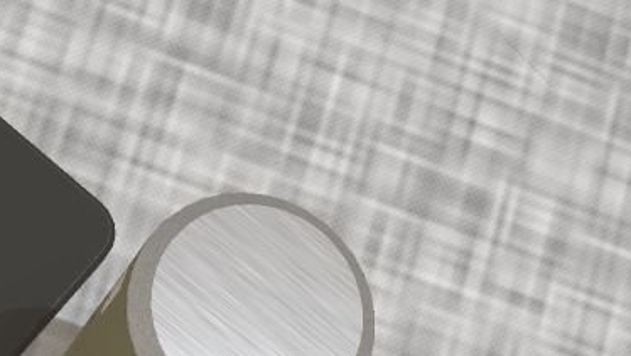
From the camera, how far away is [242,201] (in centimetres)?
46.4

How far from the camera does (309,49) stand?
0.63 metres

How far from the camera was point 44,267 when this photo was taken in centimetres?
57.8

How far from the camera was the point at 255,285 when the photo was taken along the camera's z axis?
45.7 cm
